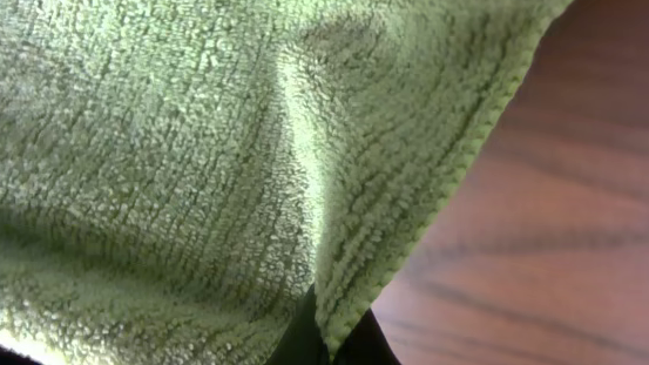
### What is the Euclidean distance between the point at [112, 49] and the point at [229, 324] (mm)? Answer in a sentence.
Going straight from the point at [112, 49] to the point at [229, 324] covers 96 mm.

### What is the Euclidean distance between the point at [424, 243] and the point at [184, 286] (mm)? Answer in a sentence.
Going straight from the point at [424, 243] to the point at [184, 286] covers 88 mm.

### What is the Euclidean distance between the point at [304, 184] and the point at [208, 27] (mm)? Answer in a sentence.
Going straight from the point at [304, 184] to the point at [208, 27] covers 55 mm.

